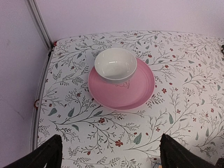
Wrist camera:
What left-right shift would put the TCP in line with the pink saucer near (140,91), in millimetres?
Right: 85 millimetres

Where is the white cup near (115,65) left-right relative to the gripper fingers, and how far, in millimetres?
Right: 14 millimetres

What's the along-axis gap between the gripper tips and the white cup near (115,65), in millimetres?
291 millimetres

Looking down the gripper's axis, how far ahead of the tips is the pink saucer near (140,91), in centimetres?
23.8 centimetres

